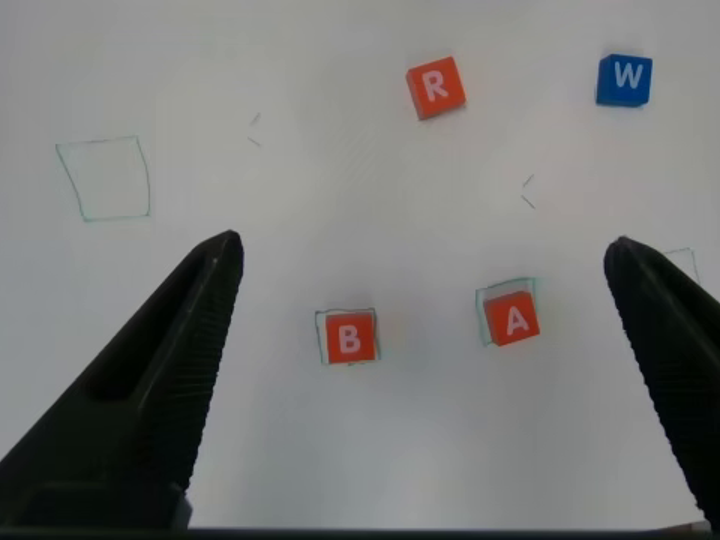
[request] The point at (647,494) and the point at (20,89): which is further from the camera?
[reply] It's the point at (647,494).
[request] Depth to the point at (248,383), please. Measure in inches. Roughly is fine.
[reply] 13 inches.
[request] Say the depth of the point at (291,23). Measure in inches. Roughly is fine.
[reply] Around 12 inches.
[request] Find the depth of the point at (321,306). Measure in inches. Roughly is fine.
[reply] Looks like 13 inches.
